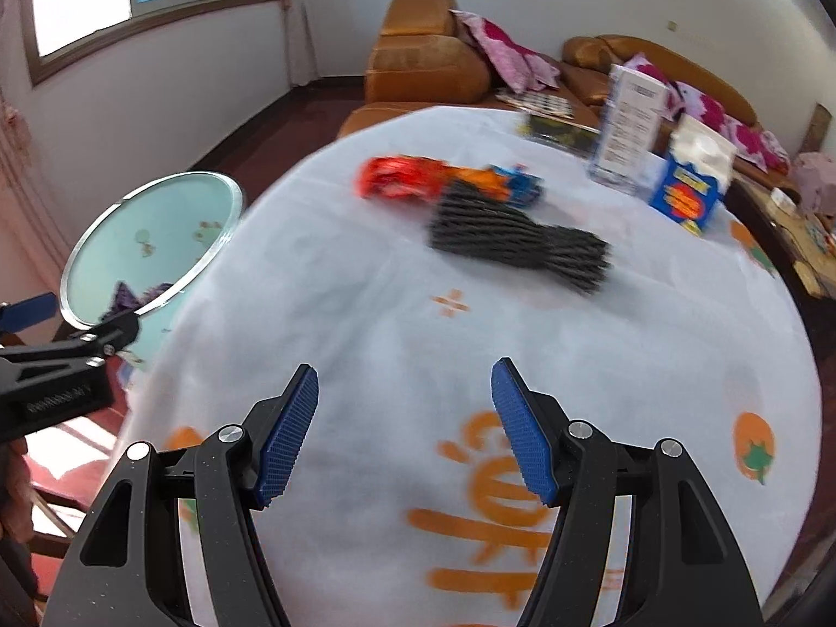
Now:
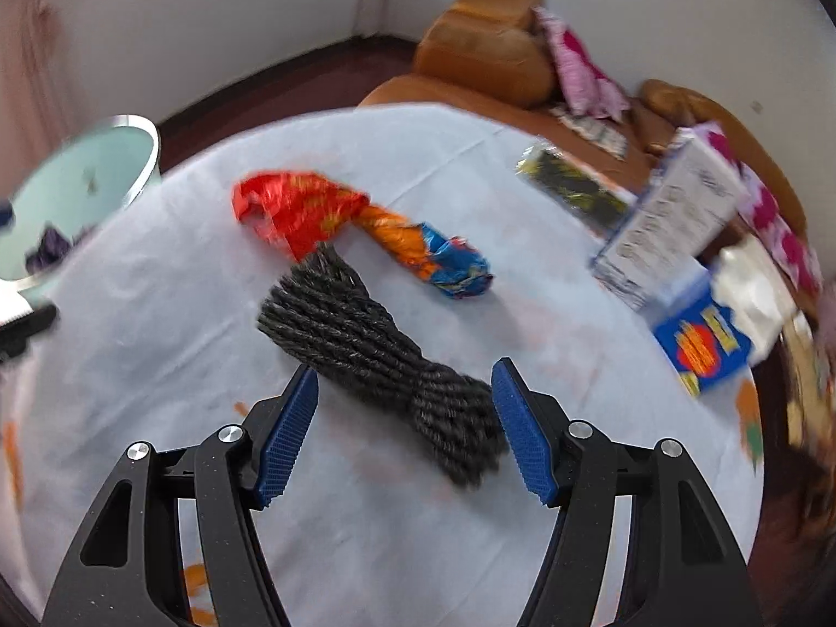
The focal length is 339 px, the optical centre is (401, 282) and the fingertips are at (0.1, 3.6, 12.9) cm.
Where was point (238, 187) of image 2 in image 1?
[365, 167]
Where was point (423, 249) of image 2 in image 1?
[497, 181]
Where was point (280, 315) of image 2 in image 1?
[451, 225]
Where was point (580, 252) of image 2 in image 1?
[580, 170]
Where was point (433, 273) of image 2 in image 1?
[508, 193]
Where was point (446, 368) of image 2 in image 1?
[560, 228]
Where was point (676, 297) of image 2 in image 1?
[654, 181]
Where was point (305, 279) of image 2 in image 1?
[453, 200]
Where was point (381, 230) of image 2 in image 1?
[466, 177]
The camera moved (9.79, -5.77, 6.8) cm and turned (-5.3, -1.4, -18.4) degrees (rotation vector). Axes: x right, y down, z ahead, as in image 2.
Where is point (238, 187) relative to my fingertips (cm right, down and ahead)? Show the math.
In image 1: (365, 167)
Lens distortion: too large to triangulate
Depth ~ 16.7 cm
Right of the camera ~ -9.0 cm
Down from the camera ~ -5.3 cm
From the fingertips = (right, down, depth) - fingertips = (-9.0, -5.3, 16.7) - (0.1, 3.6, 12.9) = (-9.1, -8.9, 3.8) cm
Between the fingers? no
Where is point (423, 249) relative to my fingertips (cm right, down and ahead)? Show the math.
In image 1: (497, 181)
Lens distortion: too large to triangulate
Depth ~ 17.8 cm
Right of the camera = (x - centre x) * depth / focal length = (423 - 401) * 17.8 / 339 = 1.2 cm
Down from the camera = (y - centre y) * depth / focal length = (249 - 282) * 17.8 / 339 = -1.7 cm
From the fingertips = (right, down, depth) - fingertips = (1.2, -1.7, 17.8) - (0.1, 3.6, 12.9) = (1.1, -5.3, 4.9) cm
Between the fingers? no
